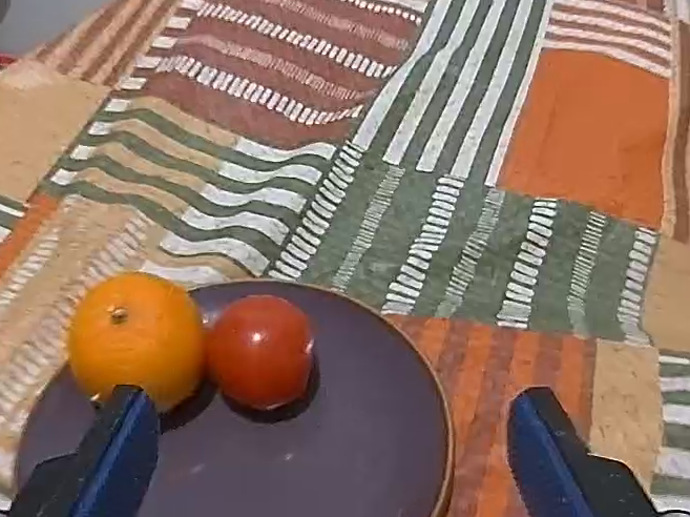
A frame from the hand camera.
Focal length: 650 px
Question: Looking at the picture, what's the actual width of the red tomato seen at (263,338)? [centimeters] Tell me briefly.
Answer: The red tomato seen at (263,338): about 4.6 cm.

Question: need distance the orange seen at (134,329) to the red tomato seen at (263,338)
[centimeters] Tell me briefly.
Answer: Approximately 5.6 cm.

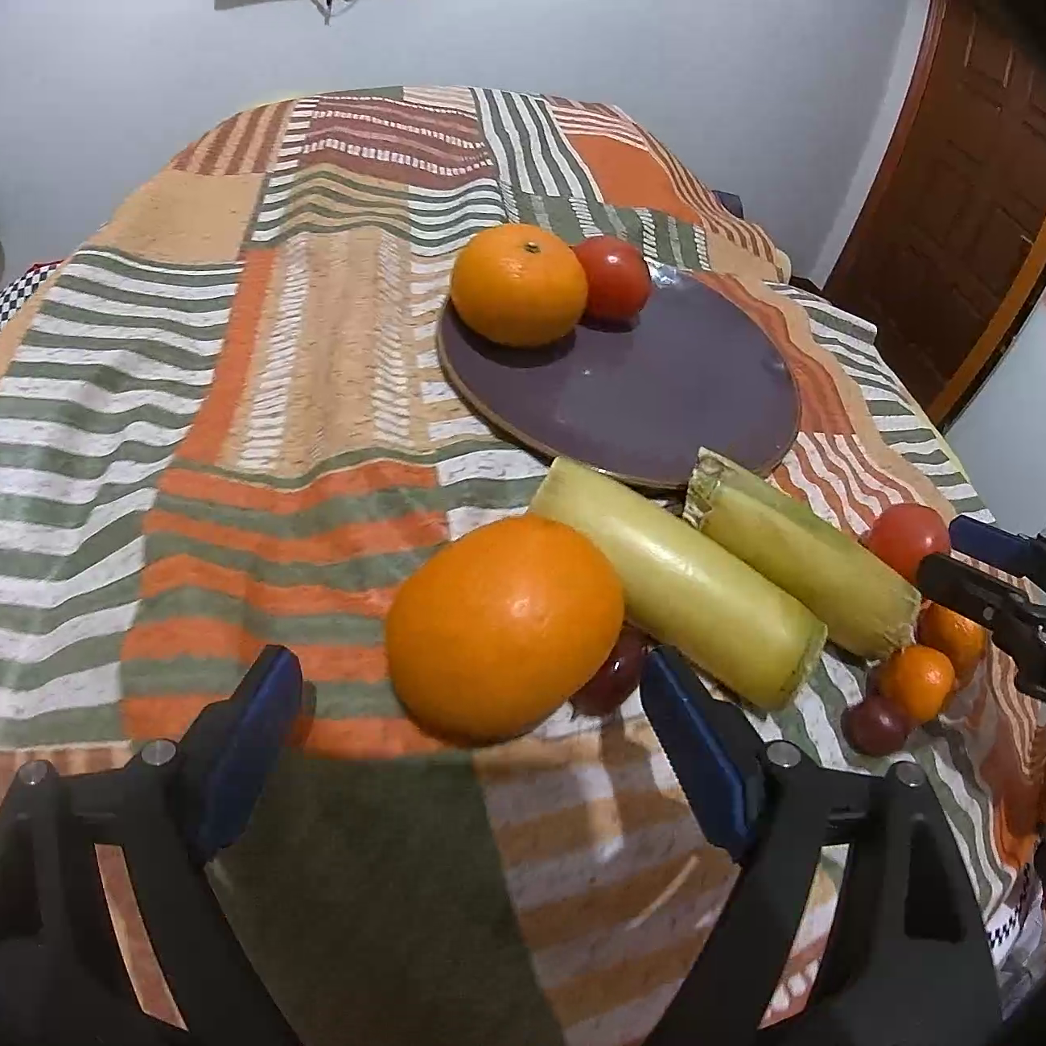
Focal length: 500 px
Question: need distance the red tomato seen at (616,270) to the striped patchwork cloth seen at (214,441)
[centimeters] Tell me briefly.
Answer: Approximately 21.3 cm.

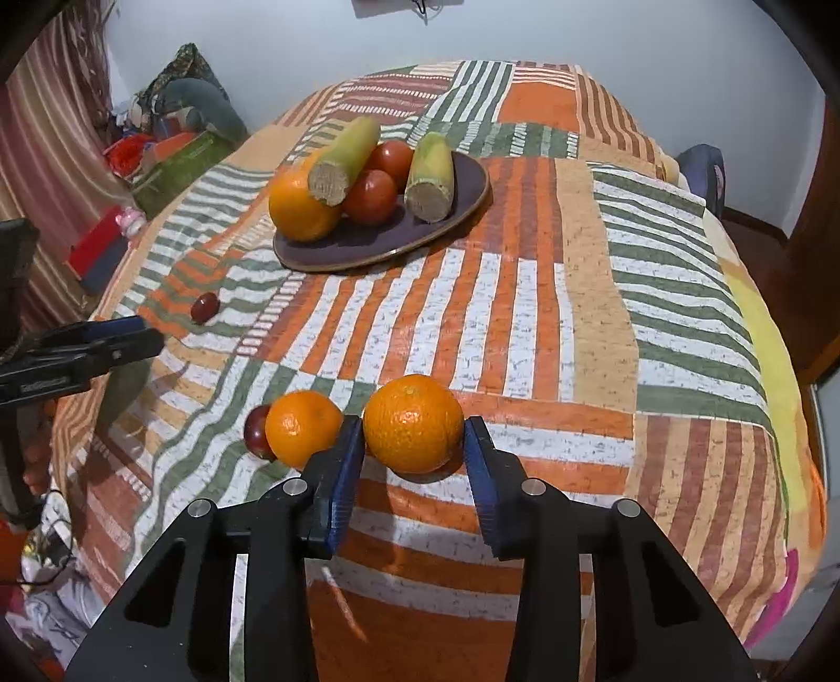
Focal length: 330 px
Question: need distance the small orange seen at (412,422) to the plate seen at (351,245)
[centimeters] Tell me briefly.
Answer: Approximately 17.9 cm.

